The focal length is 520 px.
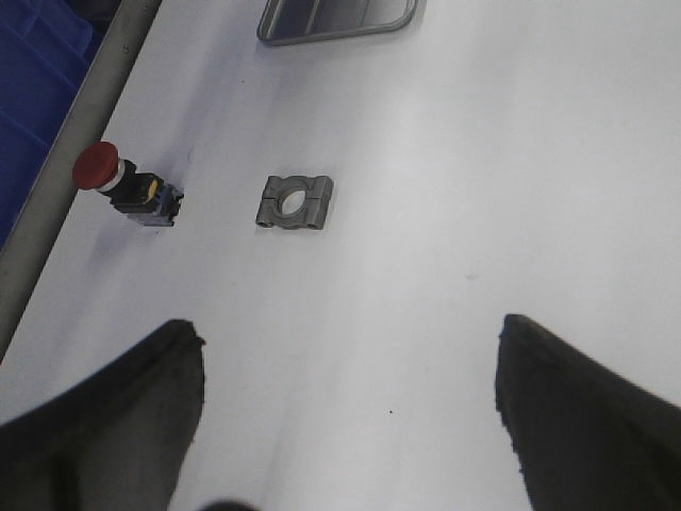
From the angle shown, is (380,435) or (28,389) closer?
(380,435)

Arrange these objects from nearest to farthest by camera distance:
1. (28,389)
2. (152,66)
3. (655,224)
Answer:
1. (655,224)
2. (28,389)
3. (152,66)

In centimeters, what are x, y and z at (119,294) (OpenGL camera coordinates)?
(-17.3, -4.7, -41.3)

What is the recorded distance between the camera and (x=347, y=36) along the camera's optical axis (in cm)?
43.0

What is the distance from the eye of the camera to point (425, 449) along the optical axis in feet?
0.919

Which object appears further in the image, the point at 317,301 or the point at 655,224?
the point at 317,301

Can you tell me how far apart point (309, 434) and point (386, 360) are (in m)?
0.063

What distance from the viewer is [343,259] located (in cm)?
34.7

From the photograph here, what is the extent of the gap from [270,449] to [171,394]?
0.236 meters

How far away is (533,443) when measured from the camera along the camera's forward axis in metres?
0.098

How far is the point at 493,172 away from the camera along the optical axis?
33.0cm

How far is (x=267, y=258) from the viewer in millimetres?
372

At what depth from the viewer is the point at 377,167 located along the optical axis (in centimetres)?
36.7

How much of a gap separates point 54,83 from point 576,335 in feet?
1.541

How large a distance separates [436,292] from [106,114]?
0.385m

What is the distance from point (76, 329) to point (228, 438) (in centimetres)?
17.1

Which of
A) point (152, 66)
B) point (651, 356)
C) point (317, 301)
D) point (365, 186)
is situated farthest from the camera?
point (152, 66)

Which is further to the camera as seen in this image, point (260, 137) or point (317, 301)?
point (260, 137)

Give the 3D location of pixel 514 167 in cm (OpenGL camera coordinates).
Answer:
(10.7, 4.1, -32.6)

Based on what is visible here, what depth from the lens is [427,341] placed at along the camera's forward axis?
30.3 centimetres

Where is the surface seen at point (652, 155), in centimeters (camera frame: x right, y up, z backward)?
(17.3, 4.3, -29.5)

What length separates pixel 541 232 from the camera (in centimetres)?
30.2

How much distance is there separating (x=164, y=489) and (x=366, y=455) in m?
0.213
